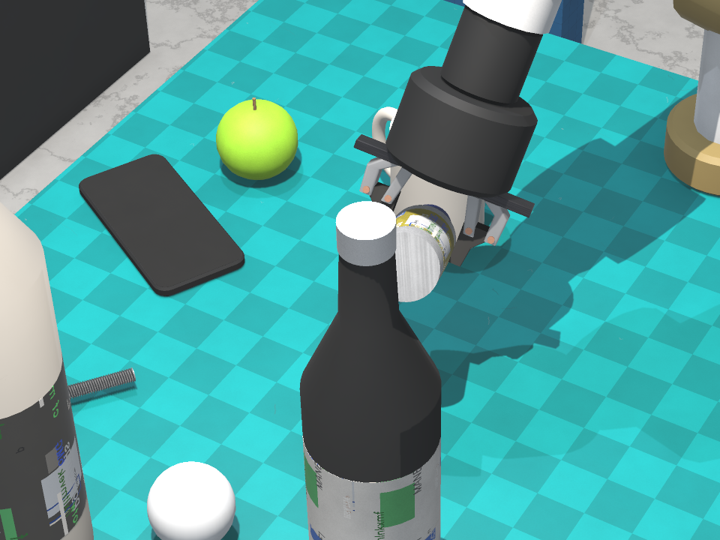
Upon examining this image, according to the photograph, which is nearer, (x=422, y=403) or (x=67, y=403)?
(x=422, y=403)

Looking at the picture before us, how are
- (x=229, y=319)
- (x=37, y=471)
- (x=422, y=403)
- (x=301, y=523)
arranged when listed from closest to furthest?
(x=422, y=403), (x=37, y=471), (x=301, y=523), (x=229, y=319)

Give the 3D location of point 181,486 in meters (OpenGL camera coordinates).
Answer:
(-0.107, -0.130, -1.149)

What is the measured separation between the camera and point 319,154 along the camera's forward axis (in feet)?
4.83

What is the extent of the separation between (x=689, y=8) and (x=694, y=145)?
0.11 m

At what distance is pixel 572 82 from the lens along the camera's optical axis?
1537mm

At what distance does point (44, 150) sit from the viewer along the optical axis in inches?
116.84

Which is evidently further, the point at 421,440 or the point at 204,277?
the point at 204,277

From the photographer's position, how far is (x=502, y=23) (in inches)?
44.72

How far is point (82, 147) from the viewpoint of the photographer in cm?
297.1

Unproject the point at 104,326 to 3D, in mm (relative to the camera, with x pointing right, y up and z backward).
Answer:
(-179, -40, -1334)

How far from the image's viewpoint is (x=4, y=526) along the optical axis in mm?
1109

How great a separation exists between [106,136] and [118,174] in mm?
60

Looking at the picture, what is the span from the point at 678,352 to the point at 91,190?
45.5 centimetres

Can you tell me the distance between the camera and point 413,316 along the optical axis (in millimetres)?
1335

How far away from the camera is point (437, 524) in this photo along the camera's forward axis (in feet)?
3.54

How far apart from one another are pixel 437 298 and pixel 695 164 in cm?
22.7
